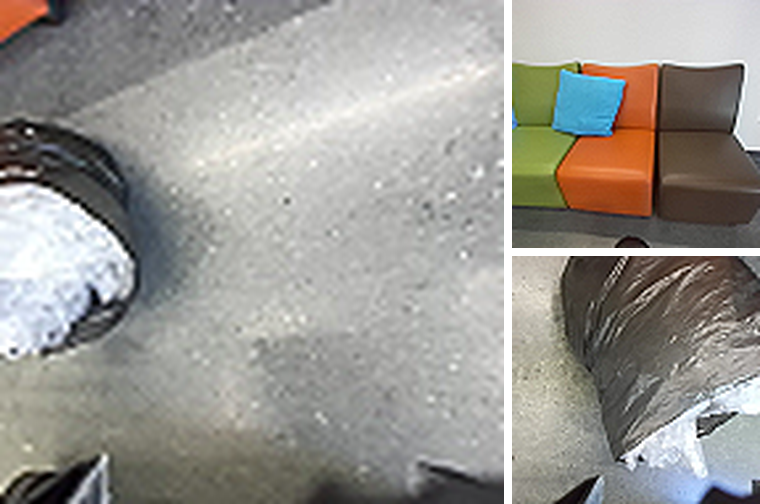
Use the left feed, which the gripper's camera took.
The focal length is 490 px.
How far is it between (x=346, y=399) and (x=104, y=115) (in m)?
0.55

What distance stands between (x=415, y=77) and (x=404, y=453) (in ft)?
1.40

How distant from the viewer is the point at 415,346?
0.57 meters

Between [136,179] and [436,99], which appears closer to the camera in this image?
[436,99]

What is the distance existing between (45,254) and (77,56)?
40.5 centimetres

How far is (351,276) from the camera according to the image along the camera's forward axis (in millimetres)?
601

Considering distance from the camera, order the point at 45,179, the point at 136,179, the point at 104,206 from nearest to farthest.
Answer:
the point at 45,179
the point at 104,206
the point at 136,179

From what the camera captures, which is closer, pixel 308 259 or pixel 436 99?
pixel 436 99

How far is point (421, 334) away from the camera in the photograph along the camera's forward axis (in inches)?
22.44

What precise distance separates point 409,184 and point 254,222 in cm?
19.4

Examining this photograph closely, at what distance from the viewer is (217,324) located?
0.68m

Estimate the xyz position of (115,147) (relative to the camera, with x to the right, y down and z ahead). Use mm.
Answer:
(-217, -166, 748)

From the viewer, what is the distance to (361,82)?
59.0 centimetres

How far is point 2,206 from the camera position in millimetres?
496

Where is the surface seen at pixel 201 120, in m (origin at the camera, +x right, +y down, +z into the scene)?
(-0.073, -0.186, 0.680)

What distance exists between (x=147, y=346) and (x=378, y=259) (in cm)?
36.8

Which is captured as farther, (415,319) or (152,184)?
(152,184)

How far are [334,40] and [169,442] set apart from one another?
0.60 metres

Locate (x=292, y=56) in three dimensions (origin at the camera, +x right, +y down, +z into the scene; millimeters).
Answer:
(49, -247, 622)

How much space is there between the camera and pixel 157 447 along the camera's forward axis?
73.6cm

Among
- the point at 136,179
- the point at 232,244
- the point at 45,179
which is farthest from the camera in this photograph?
the point at 136,179

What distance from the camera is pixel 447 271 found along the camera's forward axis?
1.827ft

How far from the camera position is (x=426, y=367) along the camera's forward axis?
1.863 ft
